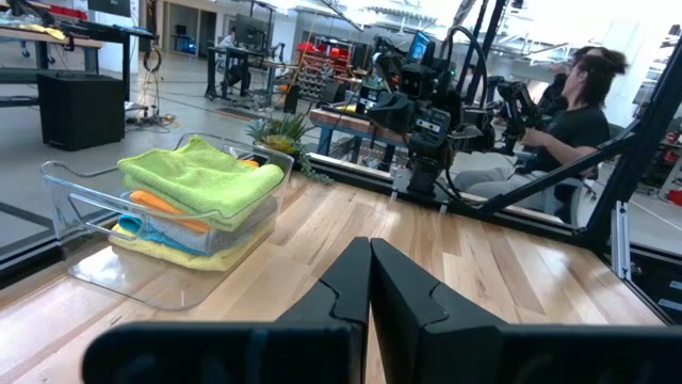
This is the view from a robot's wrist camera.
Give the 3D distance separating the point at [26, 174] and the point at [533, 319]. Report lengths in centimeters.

About 310.6 cm, straight-line.

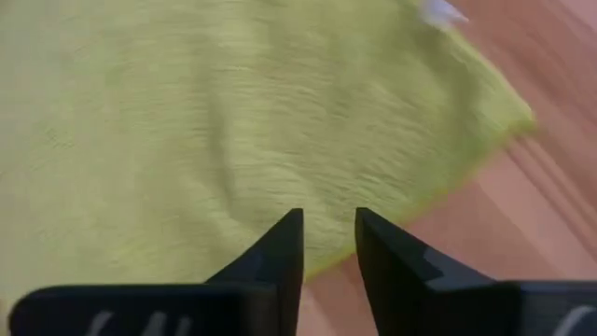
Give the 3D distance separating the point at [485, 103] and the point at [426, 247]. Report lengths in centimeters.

About 9.5 cm, straight-line.

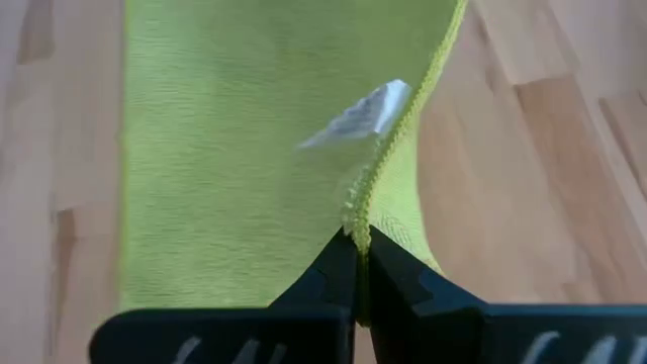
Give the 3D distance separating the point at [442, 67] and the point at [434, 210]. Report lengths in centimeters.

About 9.3 cm, straight-line.

